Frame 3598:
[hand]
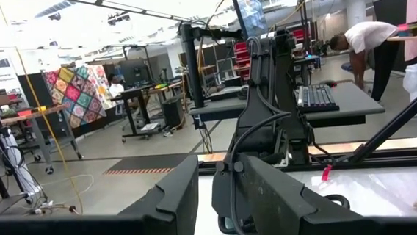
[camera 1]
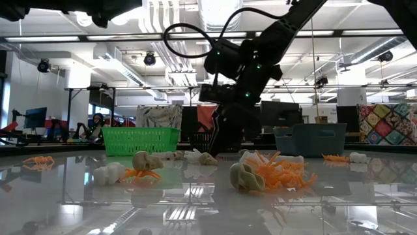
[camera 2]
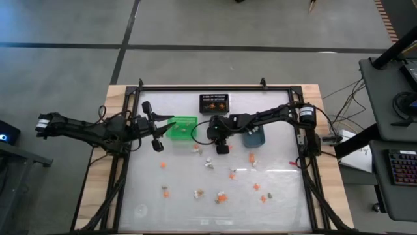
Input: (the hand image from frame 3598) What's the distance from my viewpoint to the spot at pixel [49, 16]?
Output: roughly 473 centimetres
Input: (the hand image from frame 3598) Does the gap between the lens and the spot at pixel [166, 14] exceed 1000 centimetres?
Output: nope
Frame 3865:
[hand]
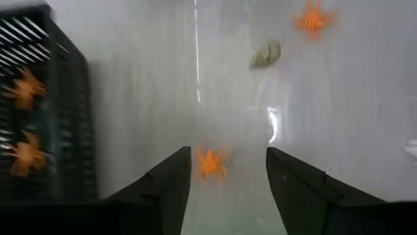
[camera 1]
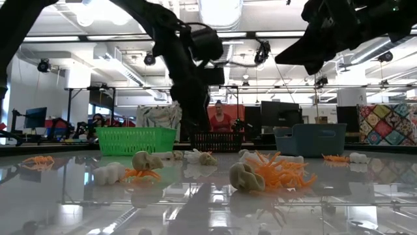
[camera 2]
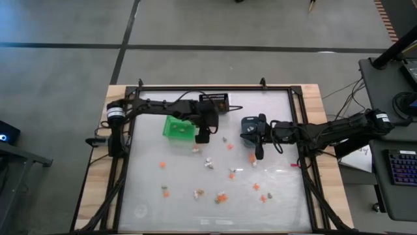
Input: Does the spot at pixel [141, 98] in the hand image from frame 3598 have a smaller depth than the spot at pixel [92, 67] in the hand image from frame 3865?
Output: nope
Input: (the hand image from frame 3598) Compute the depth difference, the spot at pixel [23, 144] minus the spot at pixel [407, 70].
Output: roughly 115 centimetres
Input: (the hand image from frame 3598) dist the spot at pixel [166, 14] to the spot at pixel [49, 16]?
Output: roughly 235 centimetres
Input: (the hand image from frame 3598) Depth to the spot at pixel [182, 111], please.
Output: roughly 482 centimetres
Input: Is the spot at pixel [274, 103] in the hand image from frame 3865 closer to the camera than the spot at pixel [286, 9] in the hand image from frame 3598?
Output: yep
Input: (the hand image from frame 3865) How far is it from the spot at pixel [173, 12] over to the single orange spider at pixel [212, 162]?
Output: roughly 12 centimetres
